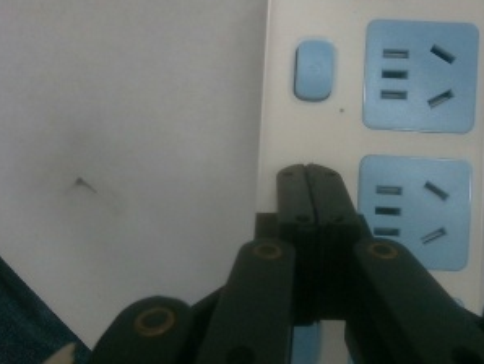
**Is the width of the blue switch at (315, 70) over 2.4 cm?
[A] Yes
[B] No**
B

**Which direction must the blue switch at (315, 70) be moved, horizontally, to be centred in the photograph?
[A] left
[B] right**
A

